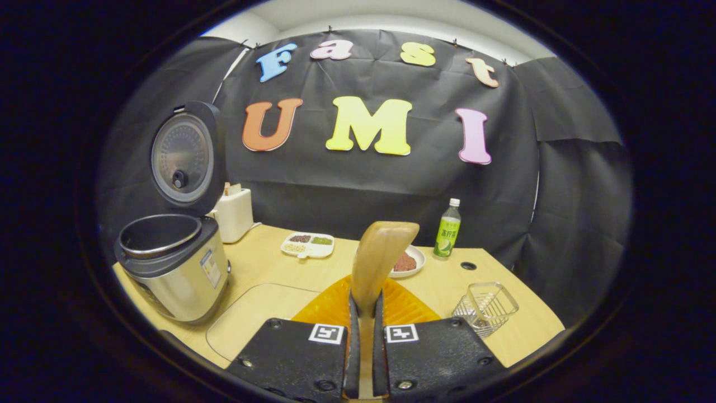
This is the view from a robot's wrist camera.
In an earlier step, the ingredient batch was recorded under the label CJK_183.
Q1. distance camera the spot at pixel (x=464, y=302)
I need it in inches. Answer in a sentence.
A1. I'd say 8.7 in.

Q2. which is nearer, the bottle seen at (x=446, y=229) or the spot at pixel (x=272, y=128)
Answer in a sentence.
A2. The bottle seen at (x=446, y=229) is nearer.

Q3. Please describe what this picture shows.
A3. A gripper holds a wooden utensil over a table bearing an open cooker, a divided dish, a plate of food, a bottle and a wire basket, with colourful letters on a black backdrop.

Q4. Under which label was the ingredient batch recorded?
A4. Label CJK_183

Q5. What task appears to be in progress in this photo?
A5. The gripper appears to be using a wooden utensil for a food preparation task.

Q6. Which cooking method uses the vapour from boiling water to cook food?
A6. Steaming

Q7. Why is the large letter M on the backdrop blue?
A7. The large letter M is not blue; it is yellow.

Q8. In this picture, how far from the camera is the divided dish seen at (x=307, y=244), in inches? Answer in a sentence.
A8. The divided dish seen at (x=307, y=244) sits about 21.3 in away.

